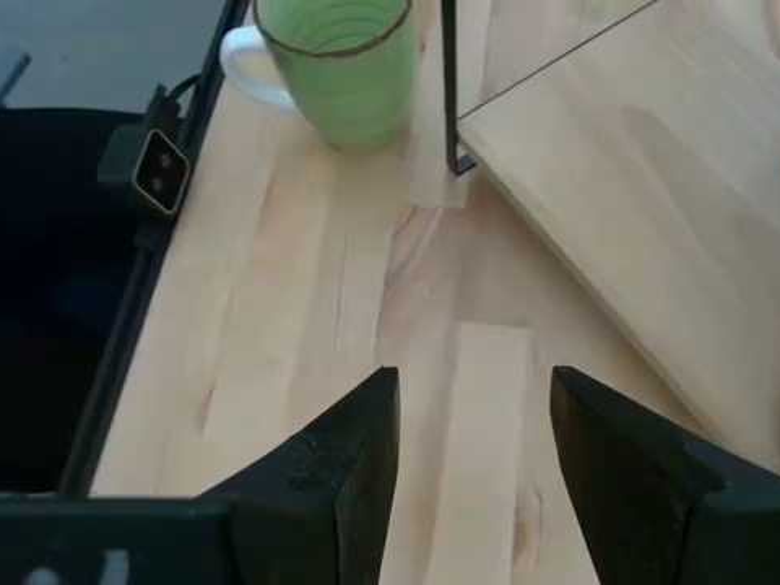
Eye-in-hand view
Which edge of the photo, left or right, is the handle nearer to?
left
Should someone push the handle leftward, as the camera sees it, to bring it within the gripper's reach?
no
